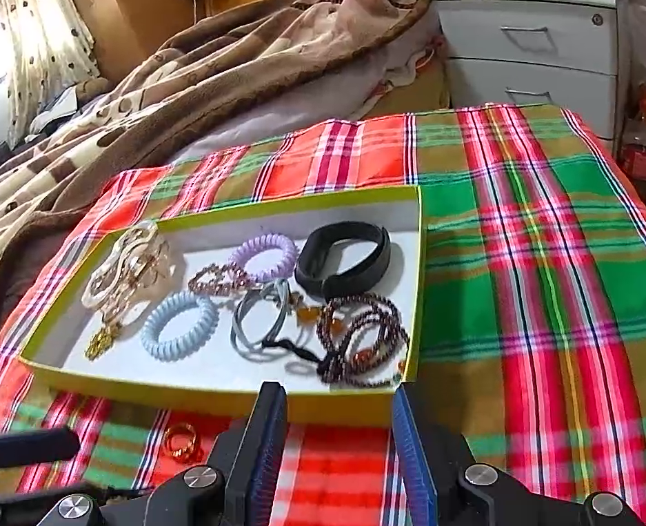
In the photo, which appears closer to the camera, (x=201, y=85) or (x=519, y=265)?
(x=519, y=265)

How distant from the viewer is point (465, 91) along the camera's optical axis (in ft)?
2.901

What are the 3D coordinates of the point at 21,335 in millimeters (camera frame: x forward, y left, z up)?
(336, 298, -66)

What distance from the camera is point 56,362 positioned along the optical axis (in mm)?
282

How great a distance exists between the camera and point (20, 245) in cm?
51.7

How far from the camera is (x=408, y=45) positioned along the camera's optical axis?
0.841 m

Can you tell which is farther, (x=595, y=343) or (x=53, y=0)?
(x=53, y=0)

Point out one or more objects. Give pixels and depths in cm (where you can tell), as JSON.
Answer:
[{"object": "brown blanket", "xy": [132, 101], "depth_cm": 107.3}, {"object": "blue coil band", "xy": [178, 333]}, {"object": "purple coil band", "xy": [264, 255]}, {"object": "black band", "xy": [342, 257]}, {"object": "grey nightstand", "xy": [533, 40], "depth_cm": 69.2}, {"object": "plaid cloth", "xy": [546, 309], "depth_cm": 20.5}]

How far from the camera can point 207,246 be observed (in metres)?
0.336

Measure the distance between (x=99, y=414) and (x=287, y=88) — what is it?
0.597 m

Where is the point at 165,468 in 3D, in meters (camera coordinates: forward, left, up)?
(0.197, 0.085, -0.108)

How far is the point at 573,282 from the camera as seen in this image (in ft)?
0.692

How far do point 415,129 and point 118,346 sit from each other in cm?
32.0

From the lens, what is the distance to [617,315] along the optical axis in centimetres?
18.6

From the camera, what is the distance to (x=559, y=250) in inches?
9.05

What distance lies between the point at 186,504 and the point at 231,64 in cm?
118.0

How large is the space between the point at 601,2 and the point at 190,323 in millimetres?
830
